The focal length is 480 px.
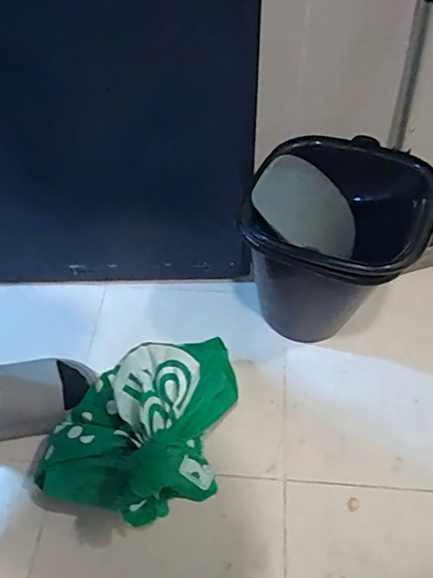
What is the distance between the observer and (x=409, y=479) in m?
0.61

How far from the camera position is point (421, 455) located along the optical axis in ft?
2.04

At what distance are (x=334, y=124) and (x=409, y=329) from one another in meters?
0.37

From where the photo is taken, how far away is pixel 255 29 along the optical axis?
0.50m

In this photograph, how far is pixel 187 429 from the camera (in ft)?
1.82

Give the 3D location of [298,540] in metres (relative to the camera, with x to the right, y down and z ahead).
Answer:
(0.098, 0.302, 0.568)

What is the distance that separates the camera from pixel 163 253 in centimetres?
79.4

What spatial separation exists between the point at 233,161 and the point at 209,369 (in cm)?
27.4

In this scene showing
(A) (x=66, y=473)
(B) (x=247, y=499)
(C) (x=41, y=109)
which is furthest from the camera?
(C) (x=41, y=109)

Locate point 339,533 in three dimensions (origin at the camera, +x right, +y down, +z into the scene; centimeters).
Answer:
(14.8, 29.5, 56.9)

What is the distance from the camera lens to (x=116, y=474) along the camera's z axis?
519 millimetres

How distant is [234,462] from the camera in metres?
0.62

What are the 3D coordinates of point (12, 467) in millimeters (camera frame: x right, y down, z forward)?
(-269, 236, 627)

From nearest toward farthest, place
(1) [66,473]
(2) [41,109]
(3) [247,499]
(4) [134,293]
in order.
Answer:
(1) [66,473], (3) [247,499], (2) [41,109], (4) [134,293]

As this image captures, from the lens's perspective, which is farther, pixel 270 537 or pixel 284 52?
pixel 284 52

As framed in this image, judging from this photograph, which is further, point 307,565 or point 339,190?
point 339,190

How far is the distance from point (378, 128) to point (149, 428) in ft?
1.97

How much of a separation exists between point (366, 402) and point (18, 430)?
1.570 feet

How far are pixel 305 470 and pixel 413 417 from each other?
6.73 inches

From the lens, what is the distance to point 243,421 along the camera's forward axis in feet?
2.14

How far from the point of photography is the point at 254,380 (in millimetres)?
690

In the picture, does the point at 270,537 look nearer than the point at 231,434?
Yes

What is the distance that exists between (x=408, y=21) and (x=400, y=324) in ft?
1.40
